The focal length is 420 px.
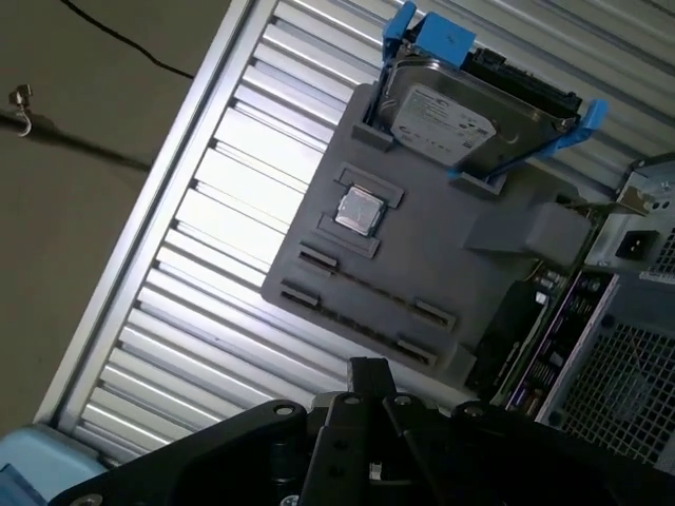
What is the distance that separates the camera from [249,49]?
356mm

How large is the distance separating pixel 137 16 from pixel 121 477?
1288 millimetres

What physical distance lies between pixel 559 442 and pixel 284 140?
316mm

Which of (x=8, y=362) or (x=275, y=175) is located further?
(x=8, y=362)

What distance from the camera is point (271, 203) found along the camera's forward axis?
364 millimetres

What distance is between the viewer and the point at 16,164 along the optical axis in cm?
110.4

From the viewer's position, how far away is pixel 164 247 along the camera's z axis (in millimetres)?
366

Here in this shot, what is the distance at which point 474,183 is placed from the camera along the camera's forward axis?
32.4cm

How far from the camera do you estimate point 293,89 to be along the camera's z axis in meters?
0.360

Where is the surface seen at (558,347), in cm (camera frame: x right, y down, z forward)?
(18.0, 7.3, 33.9)

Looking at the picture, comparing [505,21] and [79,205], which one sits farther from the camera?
[79,205]

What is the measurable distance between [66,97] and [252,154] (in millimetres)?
1029

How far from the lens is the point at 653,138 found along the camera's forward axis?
0.365m

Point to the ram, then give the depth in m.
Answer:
[374, 286], 0.359 m

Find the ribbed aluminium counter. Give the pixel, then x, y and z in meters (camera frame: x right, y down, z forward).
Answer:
(228, 211), at (-0.096, -0.041, 0.364)

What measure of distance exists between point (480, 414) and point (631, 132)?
1.202 ft

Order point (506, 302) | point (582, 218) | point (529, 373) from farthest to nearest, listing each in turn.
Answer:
1. point (529, 373)
2. point (506, 302)
3. point (582, 218)

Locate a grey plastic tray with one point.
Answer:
(422, 248)

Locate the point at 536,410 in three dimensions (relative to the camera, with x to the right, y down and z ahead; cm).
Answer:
(15.6, 12.0, 32.5)

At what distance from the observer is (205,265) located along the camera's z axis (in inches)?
14.44
